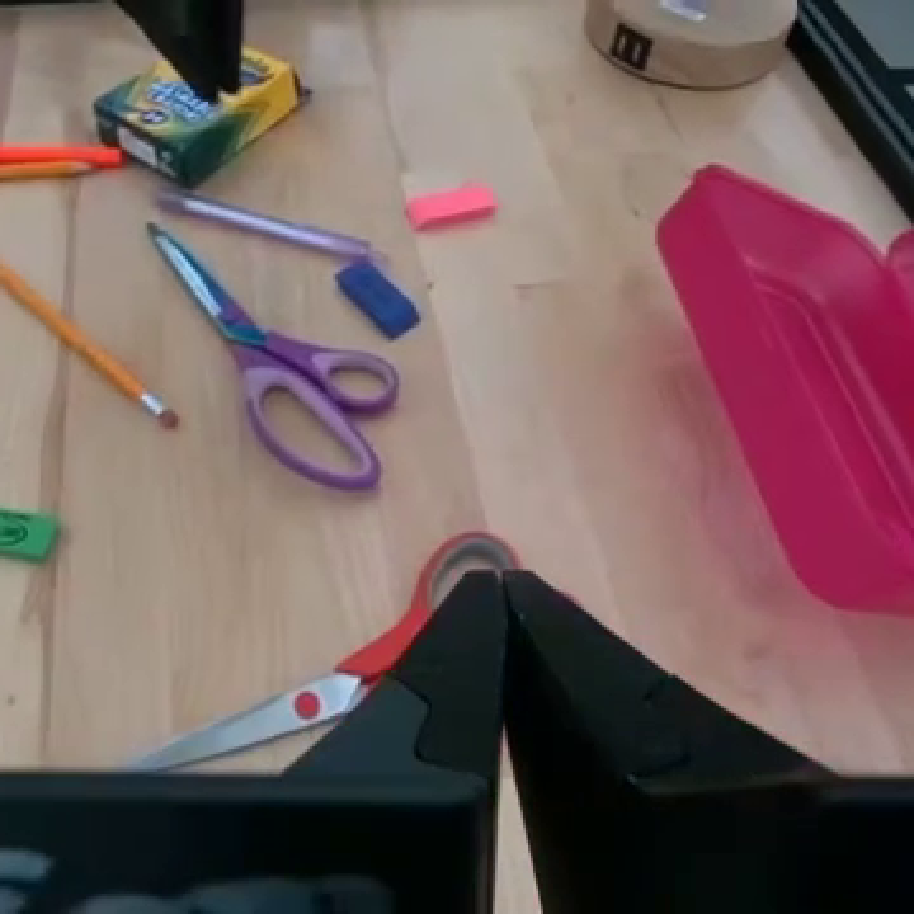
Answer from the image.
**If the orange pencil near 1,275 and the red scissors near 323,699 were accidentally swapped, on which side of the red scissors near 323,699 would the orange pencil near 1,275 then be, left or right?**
right

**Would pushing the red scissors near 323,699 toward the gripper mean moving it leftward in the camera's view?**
no

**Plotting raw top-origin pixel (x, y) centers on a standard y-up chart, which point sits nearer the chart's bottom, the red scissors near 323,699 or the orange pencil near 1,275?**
the orange pencil

